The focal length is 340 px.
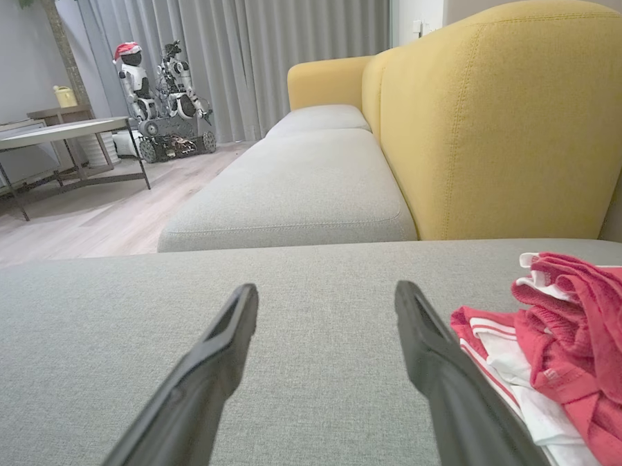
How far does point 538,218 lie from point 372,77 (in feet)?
4.916

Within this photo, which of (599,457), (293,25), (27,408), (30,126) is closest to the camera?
(599,457)

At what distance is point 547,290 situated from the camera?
0.783ft

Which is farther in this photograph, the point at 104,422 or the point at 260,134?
the point at 260,134

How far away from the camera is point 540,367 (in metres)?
0.219

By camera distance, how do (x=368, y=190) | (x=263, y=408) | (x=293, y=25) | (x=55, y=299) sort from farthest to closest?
(x=293, y=25), (x=368, y=190), (x=55, y=299), (x=263, y=408)

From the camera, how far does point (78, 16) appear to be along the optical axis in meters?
3.420

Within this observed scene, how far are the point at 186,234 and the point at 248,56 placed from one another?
340.9cm

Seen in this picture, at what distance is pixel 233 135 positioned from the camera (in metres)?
3.922

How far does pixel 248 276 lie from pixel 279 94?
364.1 centimetres

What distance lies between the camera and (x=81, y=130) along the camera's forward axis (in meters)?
2.058

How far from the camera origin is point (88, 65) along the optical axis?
3542 millimetres

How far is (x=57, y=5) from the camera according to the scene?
313.8cm

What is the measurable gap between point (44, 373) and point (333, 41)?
3.809 metres

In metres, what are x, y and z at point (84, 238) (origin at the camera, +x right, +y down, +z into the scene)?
(-1.109, 0.027, 1.693)

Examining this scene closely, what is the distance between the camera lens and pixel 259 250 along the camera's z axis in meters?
0.519

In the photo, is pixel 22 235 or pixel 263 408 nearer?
pixel 263 408

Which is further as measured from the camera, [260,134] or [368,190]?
[260,134]

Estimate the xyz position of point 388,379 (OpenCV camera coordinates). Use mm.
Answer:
(61, 116, 258)

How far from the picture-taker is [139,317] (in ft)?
1.215

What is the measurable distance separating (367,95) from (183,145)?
1.956 metres

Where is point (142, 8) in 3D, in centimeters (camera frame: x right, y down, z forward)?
(-164.1, -218.2, 350.6)

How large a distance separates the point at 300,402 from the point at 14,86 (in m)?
3.584
